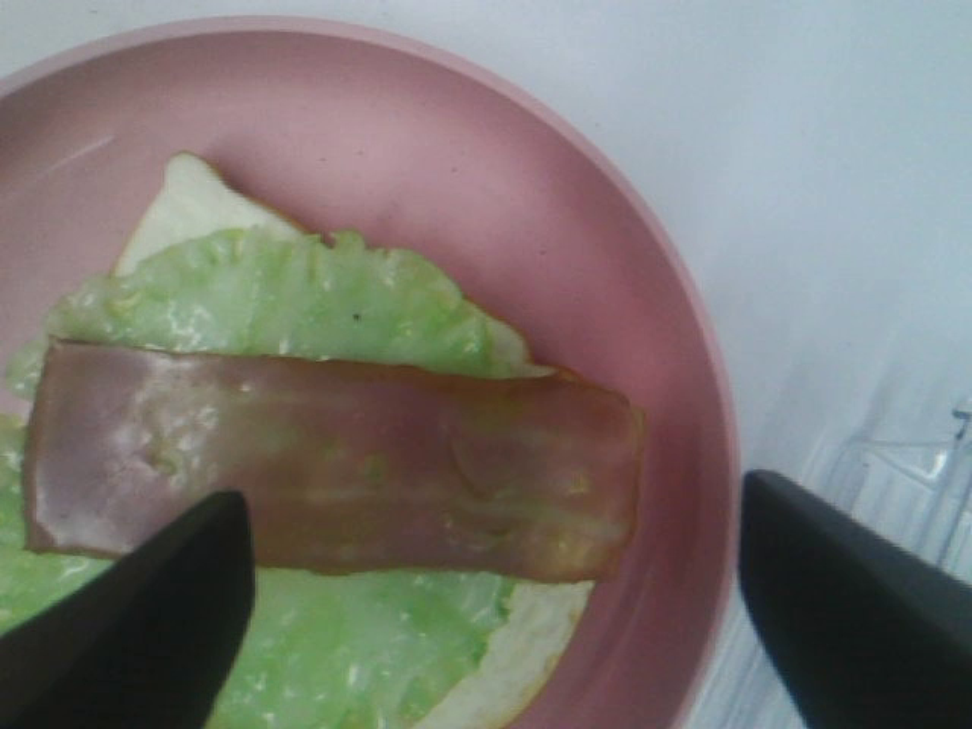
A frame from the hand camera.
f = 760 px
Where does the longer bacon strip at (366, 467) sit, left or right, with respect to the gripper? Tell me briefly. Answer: Measured against the claw, the longer bacon strip at (366, 467) lies left.
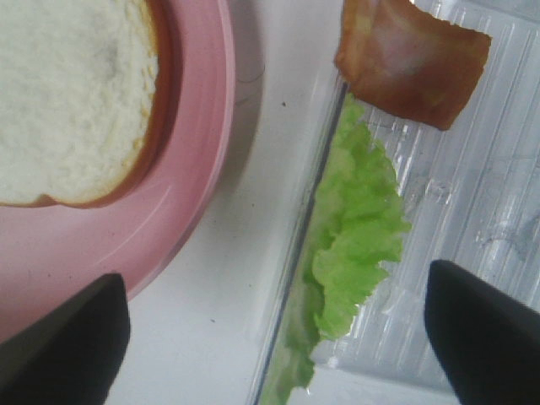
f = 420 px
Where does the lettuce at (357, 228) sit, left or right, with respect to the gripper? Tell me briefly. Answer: Measured against the claw, the lettuce at (357, 228) lies right.
